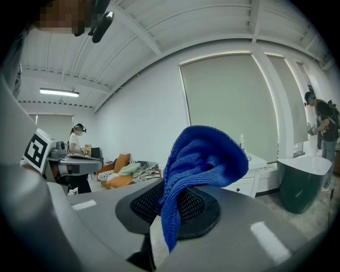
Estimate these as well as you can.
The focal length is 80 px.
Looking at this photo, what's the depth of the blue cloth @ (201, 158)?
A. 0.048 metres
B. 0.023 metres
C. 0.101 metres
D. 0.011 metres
C. 0.101 metres

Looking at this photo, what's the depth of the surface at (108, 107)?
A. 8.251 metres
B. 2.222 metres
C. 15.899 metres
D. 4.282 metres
B. 2.222 metres

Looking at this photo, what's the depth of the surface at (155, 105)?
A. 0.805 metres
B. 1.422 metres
B. 1.422 metres

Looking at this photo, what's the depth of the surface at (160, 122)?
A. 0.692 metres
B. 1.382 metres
B. 1.382 metres

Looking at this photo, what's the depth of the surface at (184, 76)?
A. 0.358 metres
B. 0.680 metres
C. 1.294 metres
C. 1.294 metres

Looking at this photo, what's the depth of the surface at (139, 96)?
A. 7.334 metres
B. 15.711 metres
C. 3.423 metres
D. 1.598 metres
D. 1.598 metres

